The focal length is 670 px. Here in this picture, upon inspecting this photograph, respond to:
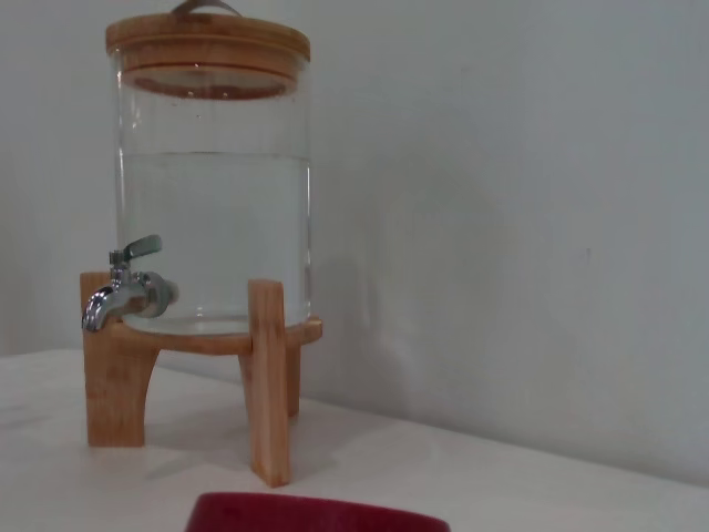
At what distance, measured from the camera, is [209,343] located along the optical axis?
47.4 cm

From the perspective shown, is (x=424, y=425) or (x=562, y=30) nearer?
(x=562, y=30)

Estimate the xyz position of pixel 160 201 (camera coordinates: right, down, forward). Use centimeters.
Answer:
(-14.5, -4.9, 48.3)

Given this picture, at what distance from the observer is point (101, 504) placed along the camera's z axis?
44.1 cm

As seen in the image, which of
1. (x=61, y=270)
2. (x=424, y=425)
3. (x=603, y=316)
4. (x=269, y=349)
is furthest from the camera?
(x=61, y=270)

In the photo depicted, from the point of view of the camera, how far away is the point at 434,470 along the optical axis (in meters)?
0.507

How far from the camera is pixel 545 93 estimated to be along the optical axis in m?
0.524

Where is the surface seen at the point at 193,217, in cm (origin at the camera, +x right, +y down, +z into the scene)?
(-12.1, -3.7, 48.1)

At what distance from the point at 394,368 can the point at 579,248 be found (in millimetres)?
213

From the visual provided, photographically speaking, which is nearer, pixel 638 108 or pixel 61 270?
pixel 638 108

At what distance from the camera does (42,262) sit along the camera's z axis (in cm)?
101.7

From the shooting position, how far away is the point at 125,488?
0.469 meters

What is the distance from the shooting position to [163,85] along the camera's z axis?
472 mm

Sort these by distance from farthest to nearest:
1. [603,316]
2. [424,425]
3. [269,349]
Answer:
[424,425] → [603,316] → [269,349]

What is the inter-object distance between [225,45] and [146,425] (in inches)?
13.60

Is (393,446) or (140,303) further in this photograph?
(393,446)

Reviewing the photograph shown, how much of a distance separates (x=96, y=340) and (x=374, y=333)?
250 mm

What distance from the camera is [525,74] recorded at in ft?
1.745

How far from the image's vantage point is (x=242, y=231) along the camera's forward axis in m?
0.487

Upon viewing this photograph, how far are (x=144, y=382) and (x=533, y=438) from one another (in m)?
0.325

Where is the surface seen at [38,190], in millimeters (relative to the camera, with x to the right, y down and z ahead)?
(-478, -117, 1000)

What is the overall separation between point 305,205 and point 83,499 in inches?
10.14

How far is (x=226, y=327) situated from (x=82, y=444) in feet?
0.585
